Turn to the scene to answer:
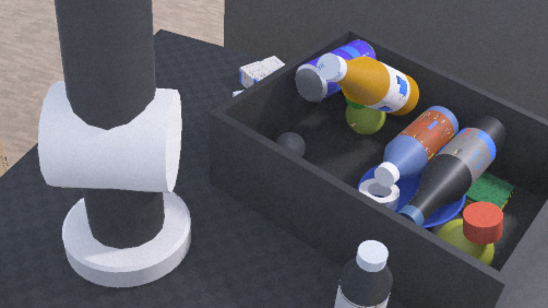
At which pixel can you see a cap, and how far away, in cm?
(483, 223), 69.7 cm

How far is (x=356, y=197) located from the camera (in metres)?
0.701

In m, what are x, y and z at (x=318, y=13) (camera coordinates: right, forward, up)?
(0.094, 1.354, 0.296)

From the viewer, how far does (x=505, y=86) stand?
1.290 meters

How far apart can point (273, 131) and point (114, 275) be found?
309 millimetres

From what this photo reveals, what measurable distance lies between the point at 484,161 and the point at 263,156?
285 mm

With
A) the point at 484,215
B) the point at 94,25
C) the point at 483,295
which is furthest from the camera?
the point at 484,215

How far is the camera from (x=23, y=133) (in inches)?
91.87

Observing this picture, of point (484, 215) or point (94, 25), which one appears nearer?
point (94, 25)

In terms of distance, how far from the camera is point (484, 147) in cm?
81.0

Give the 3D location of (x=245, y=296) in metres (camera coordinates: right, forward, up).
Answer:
(-0.032, 0.742, -0.162)

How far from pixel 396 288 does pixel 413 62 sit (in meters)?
0.348

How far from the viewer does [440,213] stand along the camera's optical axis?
0.816 meters

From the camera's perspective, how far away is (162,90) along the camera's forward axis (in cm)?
67.8

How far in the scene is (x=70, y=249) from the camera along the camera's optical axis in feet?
2.431

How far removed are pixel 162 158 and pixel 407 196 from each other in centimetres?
36.2

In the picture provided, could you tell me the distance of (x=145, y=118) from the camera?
0.641 metres

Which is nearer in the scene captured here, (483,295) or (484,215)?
(483,295)

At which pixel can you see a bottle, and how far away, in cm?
[456, 167], 77.0 cm
